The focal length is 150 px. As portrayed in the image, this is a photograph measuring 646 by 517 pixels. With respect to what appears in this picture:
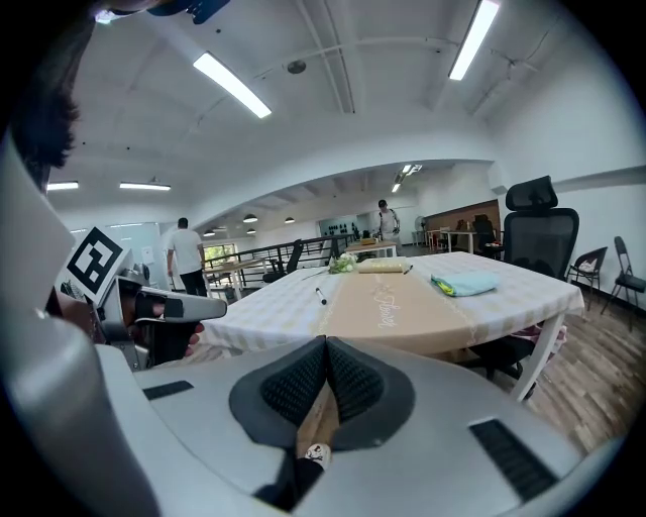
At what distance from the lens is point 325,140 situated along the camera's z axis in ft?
8.82

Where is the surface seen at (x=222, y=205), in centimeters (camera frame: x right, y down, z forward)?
(-284.2, -152.8, 354.2)

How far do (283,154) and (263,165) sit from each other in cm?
52.4

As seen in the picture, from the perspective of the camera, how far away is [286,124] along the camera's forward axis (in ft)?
8.70

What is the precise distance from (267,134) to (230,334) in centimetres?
407.6

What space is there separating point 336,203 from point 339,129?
314.9 cm

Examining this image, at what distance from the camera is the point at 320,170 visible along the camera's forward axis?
2875 millimetres

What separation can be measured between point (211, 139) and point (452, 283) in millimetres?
4790

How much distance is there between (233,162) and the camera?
3.10 metres

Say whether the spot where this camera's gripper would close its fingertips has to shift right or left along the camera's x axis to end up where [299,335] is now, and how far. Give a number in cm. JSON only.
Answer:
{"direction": "left", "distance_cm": 5.4}

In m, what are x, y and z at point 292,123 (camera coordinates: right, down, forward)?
(-0.764, -3.037, 2.636)

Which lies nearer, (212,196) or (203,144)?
(203,144)

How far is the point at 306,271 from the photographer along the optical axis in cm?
106.6

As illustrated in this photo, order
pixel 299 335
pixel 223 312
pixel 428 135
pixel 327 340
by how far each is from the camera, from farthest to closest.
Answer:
pixel 428 135 → pixel 299 335 → pixel 223 312 → pixel 327 340

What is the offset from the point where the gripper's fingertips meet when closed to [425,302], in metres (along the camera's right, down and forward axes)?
(0.276, 0.059, 0.261)

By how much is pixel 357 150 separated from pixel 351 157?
0.18 m

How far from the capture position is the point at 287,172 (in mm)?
3021

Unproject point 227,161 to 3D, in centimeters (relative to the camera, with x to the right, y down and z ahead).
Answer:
(-256.3, -259.6, 310.3)

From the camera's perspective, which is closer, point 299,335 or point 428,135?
point 299,335

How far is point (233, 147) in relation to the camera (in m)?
2.95

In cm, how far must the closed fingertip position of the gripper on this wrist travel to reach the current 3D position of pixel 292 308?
40.0

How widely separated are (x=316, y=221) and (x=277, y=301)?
5.21 metres

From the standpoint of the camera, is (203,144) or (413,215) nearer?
(203,144)

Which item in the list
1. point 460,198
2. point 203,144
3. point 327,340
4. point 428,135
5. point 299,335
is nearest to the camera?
point 327,340

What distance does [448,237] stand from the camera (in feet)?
12.84

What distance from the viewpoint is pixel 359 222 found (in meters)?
5.67

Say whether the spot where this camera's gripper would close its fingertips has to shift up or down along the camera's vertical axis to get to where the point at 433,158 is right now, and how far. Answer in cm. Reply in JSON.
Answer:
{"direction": "up", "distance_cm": 207.3}
